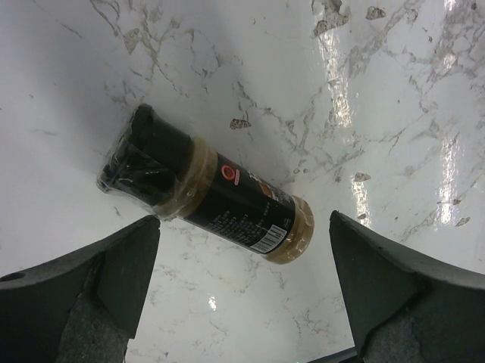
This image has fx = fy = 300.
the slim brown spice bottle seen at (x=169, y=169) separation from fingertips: 5 centimetres
